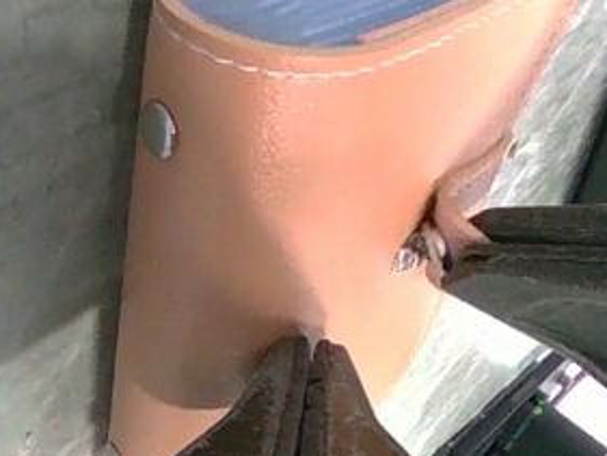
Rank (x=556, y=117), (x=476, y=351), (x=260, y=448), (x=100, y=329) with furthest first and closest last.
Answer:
(x=476, y=351), (x=556, y=117), (x=100, y=329), (x=260, y=448)

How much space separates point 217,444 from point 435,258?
70 millimetres

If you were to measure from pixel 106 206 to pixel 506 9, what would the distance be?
0.202ft

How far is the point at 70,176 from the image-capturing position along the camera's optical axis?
0.121 metres

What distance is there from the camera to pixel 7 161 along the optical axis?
11.1cm

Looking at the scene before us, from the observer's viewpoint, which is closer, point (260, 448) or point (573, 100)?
point (260, 448)

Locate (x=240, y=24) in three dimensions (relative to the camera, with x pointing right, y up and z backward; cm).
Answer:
(-0.7, 2.4, -10.9)

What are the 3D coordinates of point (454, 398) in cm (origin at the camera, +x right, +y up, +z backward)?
(7.3, -8.1, -44.1)

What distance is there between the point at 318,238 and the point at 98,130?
3.3 cm

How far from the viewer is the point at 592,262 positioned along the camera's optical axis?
13.9cm

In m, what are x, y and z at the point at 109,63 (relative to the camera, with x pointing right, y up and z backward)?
(-0.023, 0.020, -0.115)

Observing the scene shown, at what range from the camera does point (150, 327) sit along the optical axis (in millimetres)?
136

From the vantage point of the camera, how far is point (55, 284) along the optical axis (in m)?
0.133

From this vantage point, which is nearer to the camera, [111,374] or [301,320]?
[301,320]

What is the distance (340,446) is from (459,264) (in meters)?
0.060

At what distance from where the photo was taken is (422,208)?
0.151 meters

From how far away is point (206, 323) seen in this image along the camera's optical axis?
0.131m

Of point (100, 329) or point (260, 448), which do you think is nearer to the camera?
point (260, 448)

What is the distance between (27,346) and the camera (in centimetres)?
13.6

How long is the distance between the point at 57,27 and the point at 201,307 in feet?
0.142

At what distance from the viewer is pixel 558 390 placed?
0.620 m

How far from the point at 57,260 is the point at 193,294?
20 mm

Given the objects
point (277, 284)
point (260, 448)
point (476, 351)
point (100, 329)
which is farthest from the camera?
point (476, 351)
